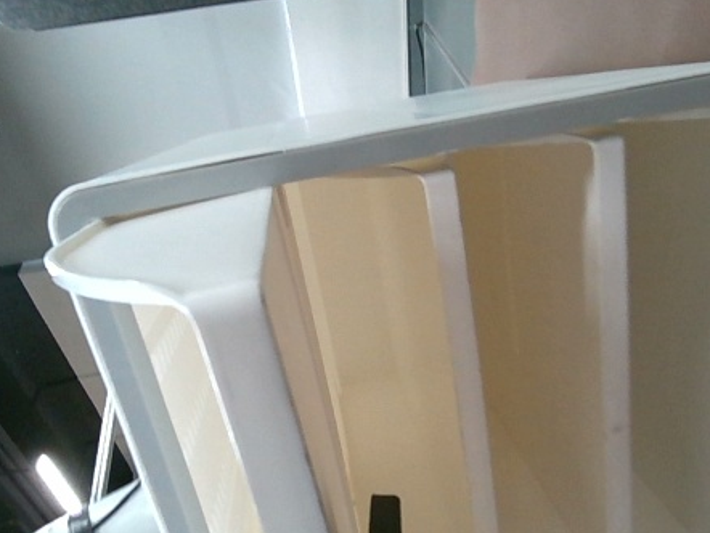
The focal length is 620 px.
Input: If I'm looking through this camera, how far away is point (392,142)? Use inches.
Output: 8.6 in
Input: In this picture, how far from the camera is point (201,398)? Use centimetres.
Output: 28.5 cm
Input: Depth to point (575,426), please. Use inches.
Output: 12.0 in
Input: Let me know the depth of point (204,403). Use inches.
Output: 11.3 in
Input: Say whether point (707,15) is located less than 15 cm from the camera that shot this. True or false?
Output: false
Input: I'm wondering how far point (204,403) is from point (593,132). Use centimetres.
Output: 20.4 cm
